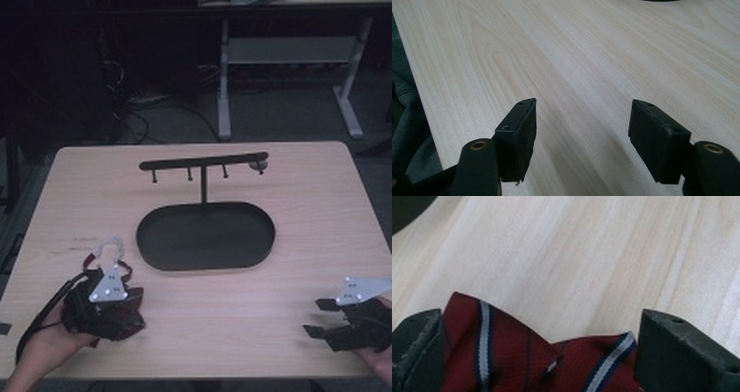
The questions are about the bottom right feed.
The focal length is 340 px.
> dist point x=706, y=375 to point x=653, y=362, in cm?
2 centimeters
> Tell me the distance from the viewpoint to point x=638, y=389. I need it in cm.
14 centimeters
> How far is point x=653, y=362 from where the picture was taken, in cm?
10 centimeters
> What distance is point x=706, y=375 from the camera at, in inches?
3 inches
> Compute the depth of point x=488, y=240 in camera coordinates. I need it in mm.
164 millimeters
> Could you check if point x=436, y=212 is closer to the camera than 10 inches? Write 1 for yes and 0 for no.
1
